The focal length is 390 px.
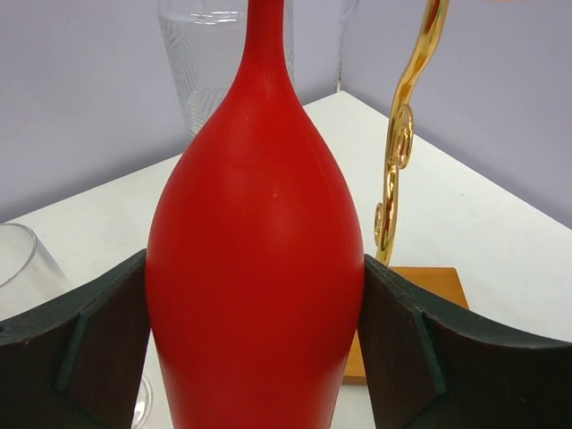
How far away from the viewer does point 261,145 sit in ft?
0.317

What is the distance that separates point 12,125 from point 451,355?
0.549 meters

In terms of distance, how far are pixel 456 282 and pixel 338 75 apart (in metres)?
0.465

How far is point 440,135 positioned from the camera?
60.2 cm

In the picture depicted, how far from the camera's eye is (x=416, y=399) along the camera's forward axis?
0.091 meters

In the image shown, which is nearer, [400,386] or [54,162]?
[400,386]

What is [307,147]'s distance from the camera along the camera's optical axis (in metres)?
0.102

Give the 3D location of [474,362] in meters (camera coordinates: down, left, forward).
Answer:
(0.025, -0.032, 0.068)

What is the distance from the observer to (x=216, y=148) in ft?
0.322

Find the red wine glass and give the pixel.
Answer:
(255,241)

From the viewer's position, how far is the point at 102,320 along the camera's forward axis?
0.093m

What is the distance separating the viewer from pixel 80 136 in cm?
51.4

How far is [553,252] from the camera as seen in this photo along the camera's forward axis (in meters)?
0.456

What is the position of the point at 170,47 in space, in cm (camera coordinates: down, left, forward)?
(-8.4, 5.8, 19.1)

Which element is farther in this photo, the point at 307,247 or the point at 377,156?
the point at 377,156

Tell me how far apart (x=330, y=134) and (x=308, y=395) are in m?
0.555

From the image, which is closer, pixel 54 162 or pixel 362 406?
pixel 362 406

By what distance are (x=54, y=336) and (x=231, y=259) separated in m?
0.041
